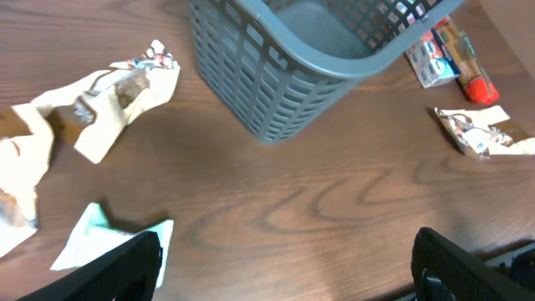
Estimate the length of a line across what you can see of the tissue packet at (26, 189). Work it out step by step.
Actual size: about 17.2 cm
Endpoints: (26, 104), (26, 238)
Size in the image = 238 - 104 = 134 px
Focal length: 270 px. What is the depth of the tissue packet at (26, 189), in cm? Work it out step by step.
Depth = focal length * actual size / size in the image = 270 * 17.2 / 134 = 34.7 cm
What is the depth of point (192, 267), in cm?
38.7
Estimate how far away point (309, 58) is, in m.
0.23
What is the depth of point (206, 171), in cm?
44.6
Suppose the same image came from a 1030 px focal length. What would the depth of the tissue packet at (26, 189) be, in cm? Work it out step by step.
Depth = focal length * actual size / size in the image = 1030 * 17.2 / 134 = 132.2 cm
